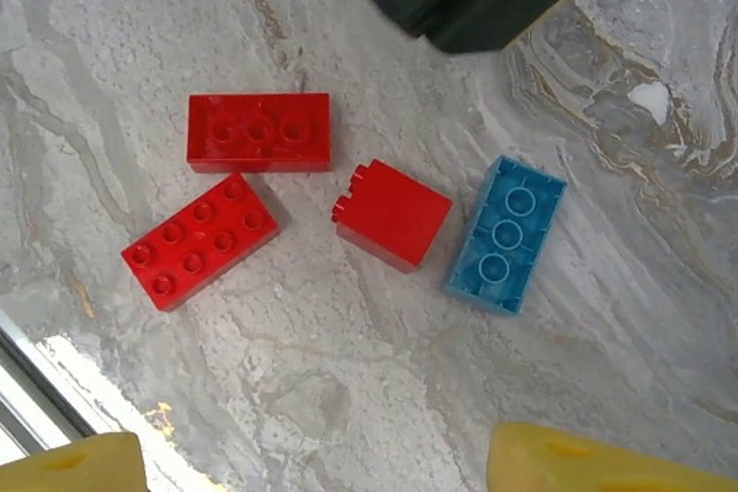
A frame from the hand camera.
Q: A curtain drawn across the picture starting from the right side would cover which first, the long red brick at 201,240 or the light blue six-stud brick at 507,235?
A: the long red brick B: the light blue six-stud brick
A: B
Q: Scanning the photo from the right edge inward, does the long red brick at 201,240 show up later than the stubby red brick at 393,214?
A: no B: yes
A: B
Q: For someone standing behind the camera and looking the same way, is the light blue six-stud brick at 507,235 to their right or left?
A: left B: right
A: B
